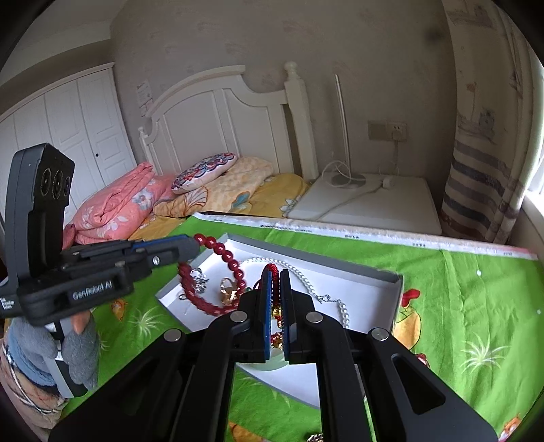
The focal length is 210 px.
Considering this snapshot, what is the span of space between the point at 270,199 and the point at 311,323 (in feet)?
2.641

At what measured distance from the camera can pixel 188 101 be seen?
108.2 centimetres

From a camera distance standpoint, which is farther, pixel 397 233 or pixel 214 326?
pixel 397 233

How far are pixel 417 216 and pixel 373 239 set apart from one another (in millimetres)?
386

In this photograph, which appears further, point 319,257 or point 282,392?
point 319,257

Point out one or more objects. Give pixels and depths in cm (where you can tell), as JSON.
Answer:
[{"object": "pink quilt", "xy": [119, 207], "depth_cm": 87.8}, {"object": "white wardrobe", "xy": [71, 133]}, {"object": "dark red bead bracelet", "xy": [235, 267]}]

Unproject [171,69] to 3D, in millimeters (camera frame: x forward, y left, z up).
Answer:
(1037, 716, 1093)

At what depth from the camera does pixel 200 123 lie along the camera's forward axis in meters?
1.150

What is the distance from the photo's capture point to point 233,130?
1.071m

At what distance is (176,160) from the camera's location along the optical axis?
1461mm

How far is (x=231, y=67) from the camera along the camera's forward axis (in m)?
0.841

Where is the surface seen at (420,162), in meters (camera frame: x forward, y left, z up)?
(0.732, -0.650, 0.276)

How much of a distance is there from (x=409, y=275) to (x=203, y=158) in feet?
4.463

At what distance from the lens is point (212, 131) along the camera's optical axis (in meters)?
1.144

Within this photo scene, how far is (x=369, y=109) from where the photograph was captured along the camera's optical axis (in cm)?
73.2

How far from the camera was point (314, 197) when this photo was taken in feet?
2.600

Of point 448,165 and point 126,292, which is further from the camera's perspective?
point 448,165

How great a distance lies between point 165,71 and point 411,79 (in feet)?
5.048
